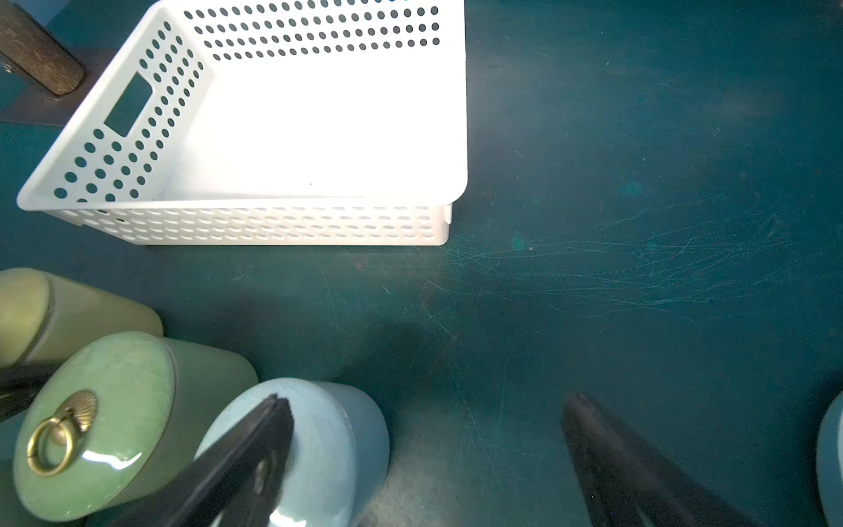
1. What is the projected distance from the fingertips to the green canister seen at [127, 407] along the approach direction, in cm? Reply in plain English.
About 3.9cm.
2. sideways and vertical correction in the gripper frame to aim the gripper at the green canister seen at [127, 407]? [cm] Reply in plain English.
The alignment correction needed for the green canister seen at [127, 407] in the gripper's frame is 15.2cm left and 4.6cm down.
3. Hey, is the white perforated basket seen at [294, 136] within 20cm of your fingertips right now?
No.
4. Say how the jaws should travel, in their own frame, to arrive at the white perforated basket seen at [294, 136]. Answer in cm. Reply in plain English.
Move the gripper 14.9cm left, 4.8cm up and 29.8cm forward.
